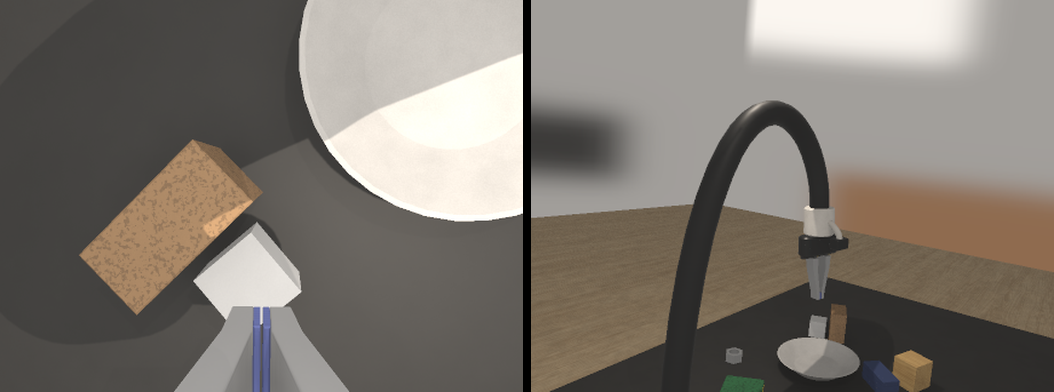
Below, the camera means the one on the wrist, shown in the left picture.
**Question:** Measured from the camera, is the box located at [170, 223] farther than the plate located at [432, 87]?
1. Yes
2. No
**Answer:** 2. No

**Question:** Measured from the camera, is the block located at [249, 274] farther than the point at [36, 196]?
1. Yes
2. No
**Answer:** 2. No

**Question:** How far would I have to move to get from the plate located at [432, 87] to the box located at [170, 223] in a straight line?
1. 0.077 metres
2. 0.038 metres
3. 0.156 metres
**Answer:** 3. 0.156 metres

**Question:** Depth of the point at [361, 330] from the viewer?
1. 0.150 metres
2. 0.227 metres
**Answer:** 2. 0.227 metres

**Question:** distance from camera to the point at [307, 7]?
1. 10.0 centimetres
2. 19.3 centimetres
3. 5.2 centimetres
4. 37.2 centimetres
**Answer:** 2. 19.3 centimetres

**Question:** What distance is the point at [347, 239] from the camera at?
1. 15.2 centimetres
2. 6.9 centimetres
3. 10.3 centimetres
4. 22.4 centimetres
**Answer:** 4. 22.4 centimetres

